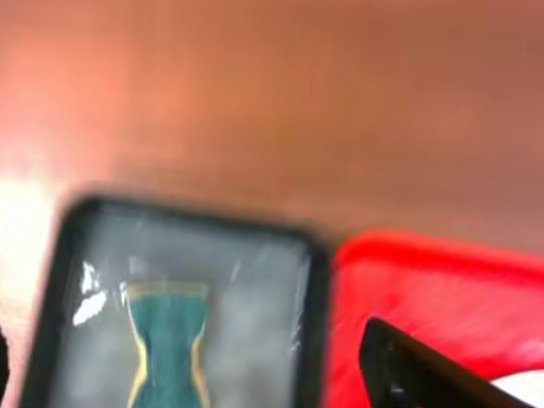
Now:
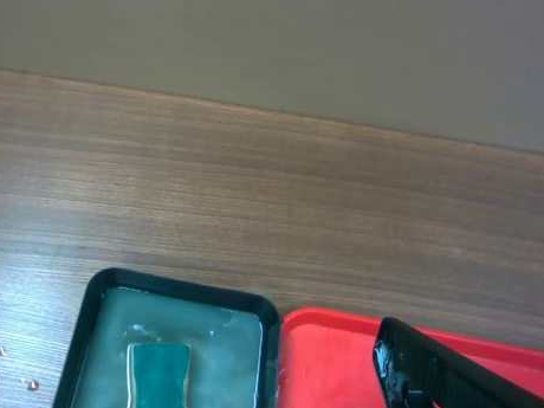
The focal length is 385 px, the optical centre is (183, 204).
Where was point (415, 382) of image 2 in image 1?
on the gripper
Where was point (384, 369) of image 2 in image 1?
on the gripper
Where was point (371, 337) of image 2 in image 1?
[453, 271]
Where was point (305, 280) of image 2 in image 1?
[366, 195]
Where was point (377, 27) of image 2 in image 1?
out of view
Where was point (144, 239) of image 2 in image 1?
[139, 141]
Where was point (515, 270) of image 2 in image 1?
out of view
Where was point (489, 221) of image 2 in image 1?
out of view
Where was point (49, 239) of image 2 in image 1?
[6, 145]
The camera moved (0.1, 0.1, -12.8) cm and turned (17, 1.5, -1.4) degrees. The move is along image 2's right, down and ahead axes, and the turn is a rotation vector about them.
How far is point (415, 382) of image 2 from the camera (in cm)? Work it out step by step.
In image 1: it moves with the camera, so can't triangulate
Depth ≈ 7.9 cm
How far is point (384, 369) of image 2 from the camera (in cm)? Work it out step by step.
In image 1: it moves with the camera, so can't triangulate
Depth ≈ 9.1 cm
